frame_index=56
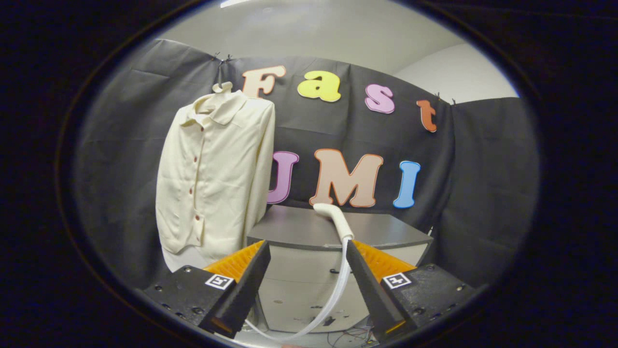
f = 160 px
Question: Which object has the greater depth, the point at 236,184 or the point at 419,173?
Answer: the point at 419,173

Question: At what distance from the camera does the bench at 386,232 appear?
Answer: about 40.7 cm

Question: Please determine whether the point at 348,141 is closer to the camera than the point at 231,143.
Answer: no

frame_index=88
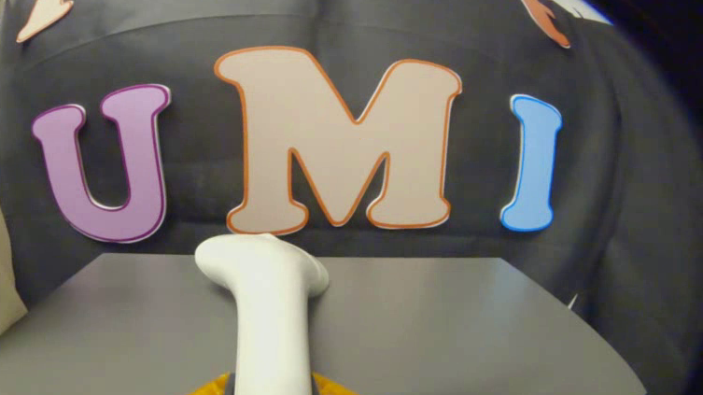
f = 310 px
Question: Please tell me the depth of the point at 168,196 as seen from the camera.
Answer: about 40.3 cm

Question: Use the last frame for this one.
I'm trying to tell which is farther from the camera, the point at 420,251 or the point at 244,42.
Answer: the point at 420,251

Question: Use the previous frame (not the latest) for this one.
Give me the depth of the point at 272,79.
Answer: about 66.2 cm

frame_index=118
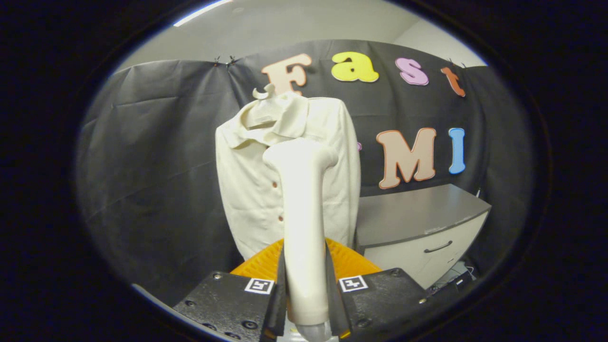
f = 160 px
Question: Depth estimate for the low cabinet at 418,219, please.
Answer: about 36.6 cm

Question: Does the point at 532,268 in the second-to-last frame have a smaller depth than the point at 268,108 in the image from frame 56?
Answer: no

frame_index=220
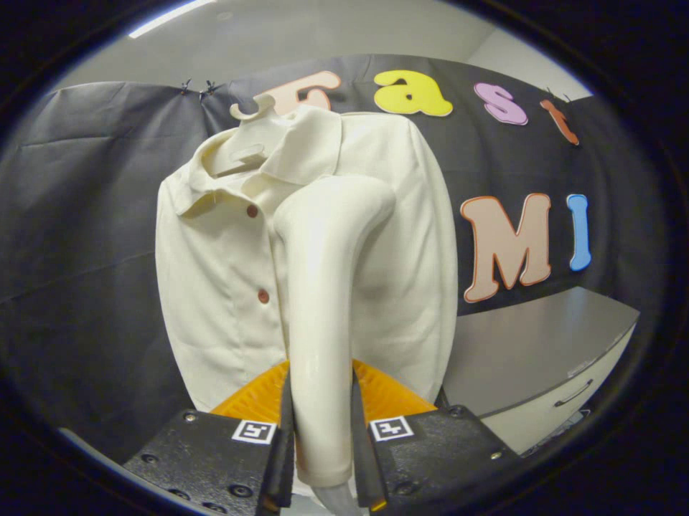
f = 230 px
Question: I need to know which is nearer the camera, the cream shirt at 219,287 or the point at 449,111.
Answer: the cream shirt at 219,287

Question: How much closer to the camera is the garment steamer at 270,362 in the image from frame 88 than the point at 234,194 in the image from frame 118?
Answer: 29.1 cm

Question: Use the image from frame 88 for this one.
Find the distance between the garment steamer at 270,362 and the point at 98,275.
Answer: about 26.1 cm

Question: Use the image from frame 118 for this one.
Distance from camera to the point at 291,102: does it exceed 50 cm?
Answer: no

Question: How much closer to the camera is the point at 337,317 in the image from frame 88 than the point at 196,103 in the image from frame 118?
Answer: 27.8 cm

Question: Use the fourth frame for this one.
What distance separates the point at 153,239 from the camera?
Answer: about 40.3 cm

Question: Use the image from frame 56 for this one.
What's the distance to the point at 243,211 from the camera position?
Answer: about 36.6 cm

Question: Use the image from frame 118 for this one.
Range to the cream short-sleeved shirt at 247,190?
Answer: about 39.8 cm

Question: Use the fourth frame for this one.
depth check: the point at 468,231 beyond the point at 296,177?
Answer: yes

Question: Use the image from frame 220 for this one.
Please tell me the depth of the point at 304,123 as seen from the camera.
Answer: about 21.5 cm

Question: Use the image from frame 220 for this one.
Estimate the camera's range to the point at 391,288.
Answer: about 21.2 cm

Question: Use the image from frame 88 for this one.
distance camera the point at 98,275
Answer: about 23.4 cm

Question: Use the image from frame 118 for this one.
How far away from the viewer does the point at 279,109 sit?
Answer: about 34.9 cm

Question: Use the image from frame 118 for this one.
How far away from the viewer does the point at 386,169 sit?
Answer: about 67.5 cm

